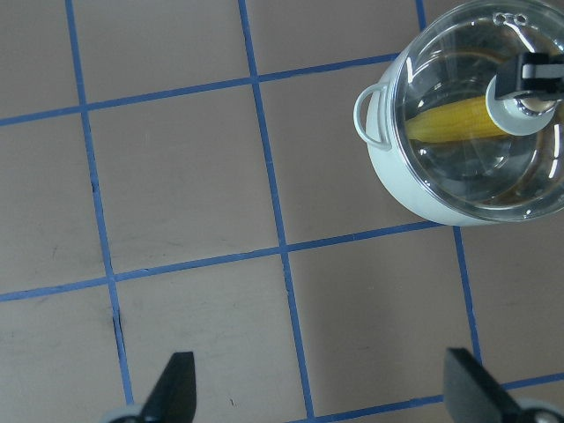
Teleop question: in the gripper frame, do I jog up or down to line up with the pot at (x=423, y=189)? It's up in the gripper's frame.
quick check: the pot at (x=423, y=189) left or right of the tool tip Pretty sure it's right.
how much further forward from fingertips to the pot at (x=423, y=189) That'd be 11.0 inches.
